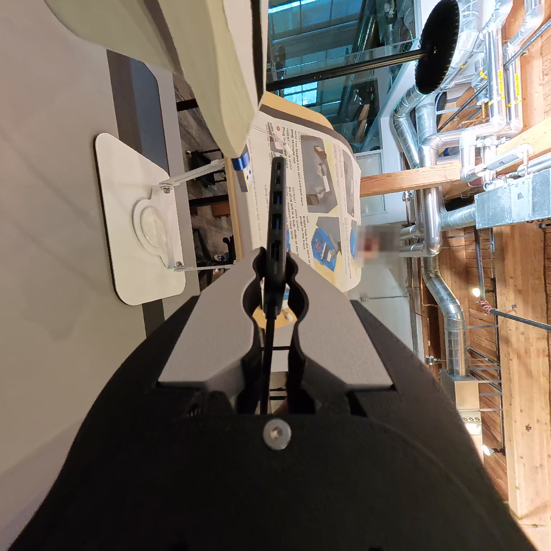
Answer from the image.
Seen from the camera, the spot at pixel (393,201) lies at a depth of 12 feet.
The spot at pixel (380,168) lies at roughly 12 feet from the camera.
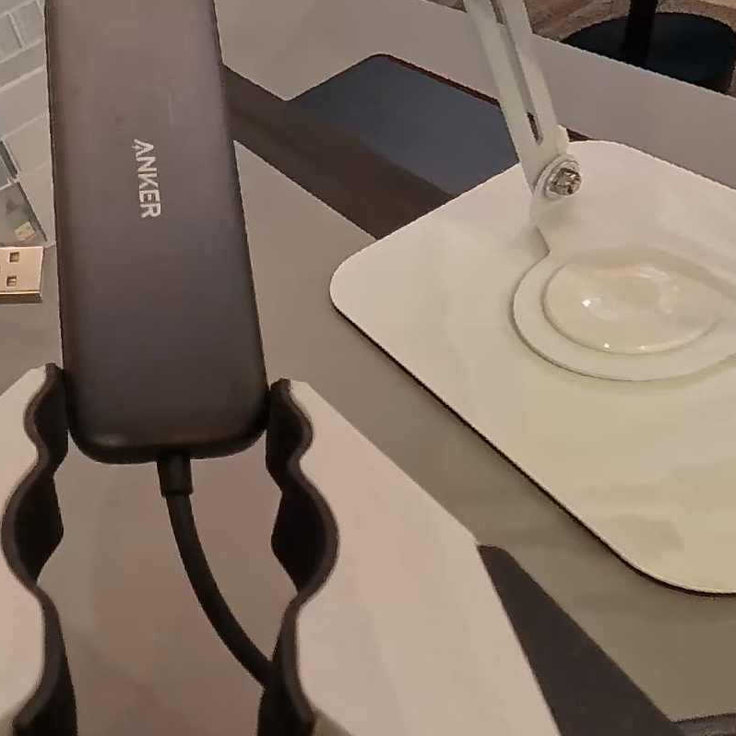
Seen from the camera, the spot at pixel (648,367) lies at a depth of 1 foot.
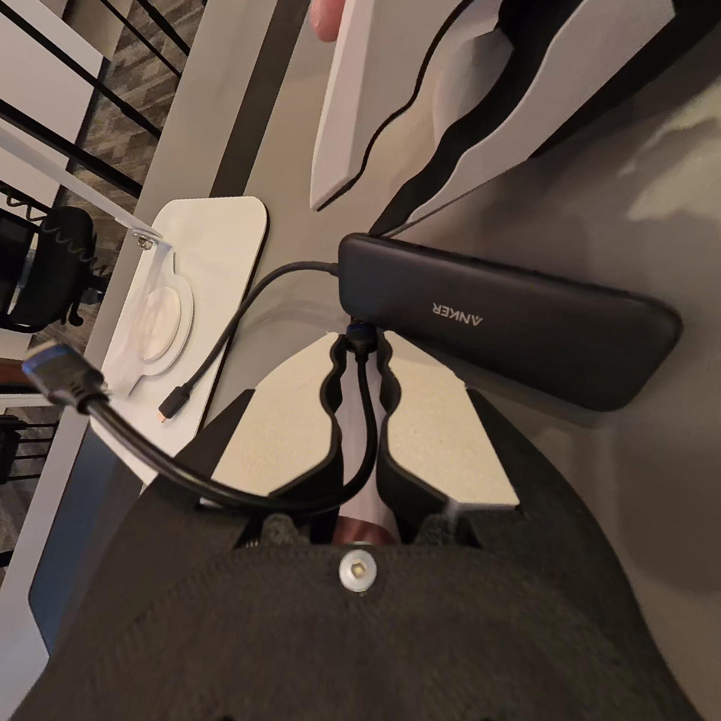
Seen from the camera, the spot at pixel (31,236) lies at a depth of 5 feet.
